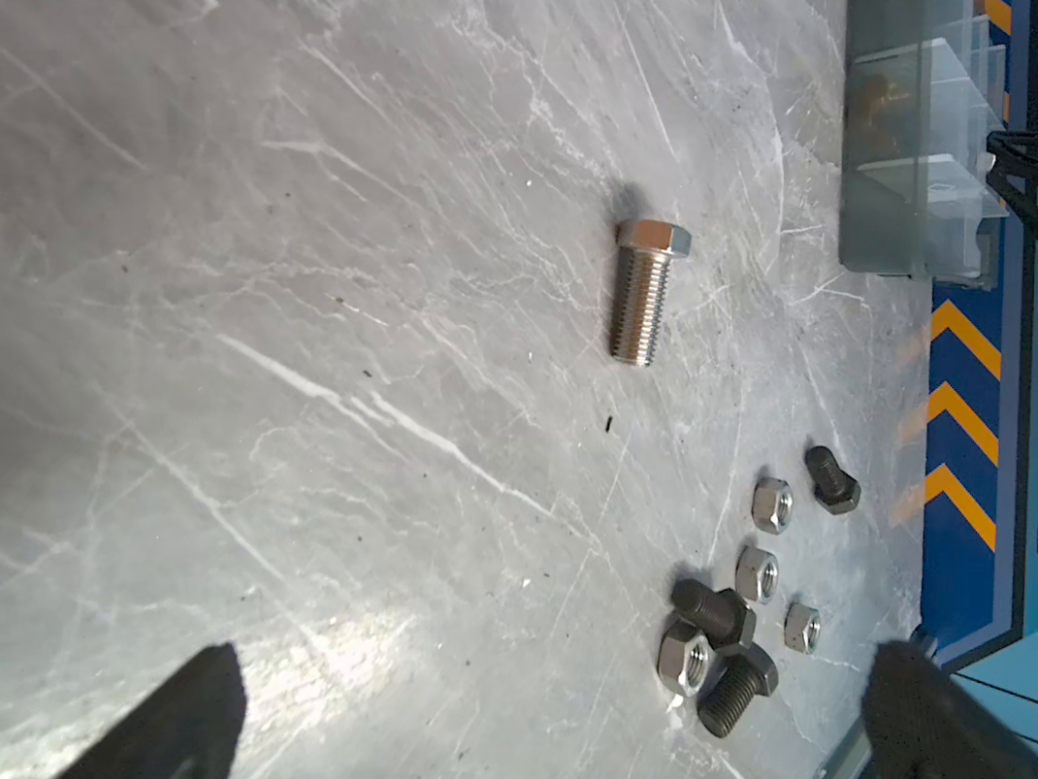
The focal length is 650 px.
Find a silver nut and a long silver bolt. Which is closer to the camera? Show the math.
Silver nut: at (759, 573), depth ≈ 32.9 cm
Long silver bolt: at (655, 242), depth ≈ 23.3 cm
Depths: 23.3 < 32.9
Closer to the camera: long silver bolt
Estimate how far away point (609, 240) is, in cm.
24.4
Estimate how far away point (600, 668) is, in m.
0.249
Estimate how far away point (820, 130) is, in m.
0.401
